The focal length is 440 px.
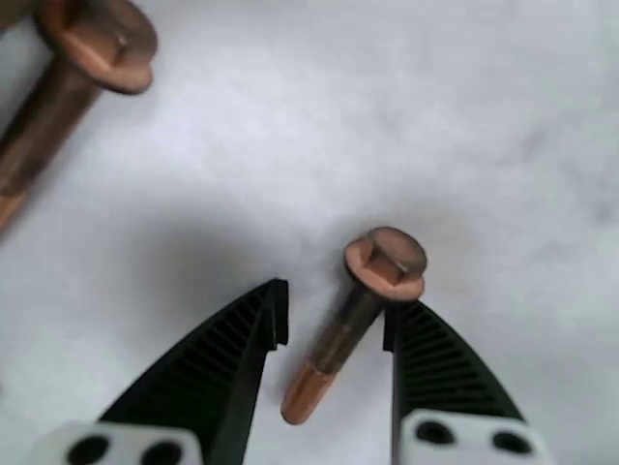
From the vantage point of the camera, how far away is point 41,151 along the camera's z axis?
10.0 cm

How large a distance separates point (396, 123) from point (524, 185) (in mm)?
39

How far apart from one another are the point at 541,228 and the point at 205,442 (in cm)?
10.0

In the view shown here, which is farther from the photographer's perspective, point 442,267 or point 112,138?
point 442,267

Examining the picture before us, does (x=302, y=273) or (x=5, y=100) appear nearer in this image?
(x=5, y=100)

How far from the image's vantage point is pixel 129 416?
8.4cm

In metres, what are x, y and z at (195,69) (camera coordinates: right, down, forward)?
(-0.026, -0.037, 0.099)

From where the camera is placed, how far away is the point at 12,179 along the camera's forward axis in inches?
4.05

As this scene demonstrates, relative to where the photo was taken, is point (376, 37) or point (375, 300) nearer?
point (376, 37)

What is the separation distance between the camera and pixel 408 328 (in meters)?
0.110

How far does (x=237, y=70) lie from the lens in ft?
0.324

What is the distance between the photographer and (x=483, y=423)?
7.6 cm

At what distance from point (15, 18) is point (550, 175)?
0.420 ft

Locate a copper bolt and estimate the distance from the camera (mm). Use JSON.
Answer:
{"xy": [363, 310], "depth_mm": 125}

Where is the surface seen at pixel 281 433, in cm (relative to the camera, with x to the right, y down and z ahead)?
(-1.0, 7.5, 16.3)

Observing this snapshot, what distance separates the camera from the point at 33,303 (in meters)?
0.130

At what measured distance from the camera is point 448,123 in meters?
0.105

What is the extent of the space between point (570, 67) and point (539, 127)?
1.4 centimetres
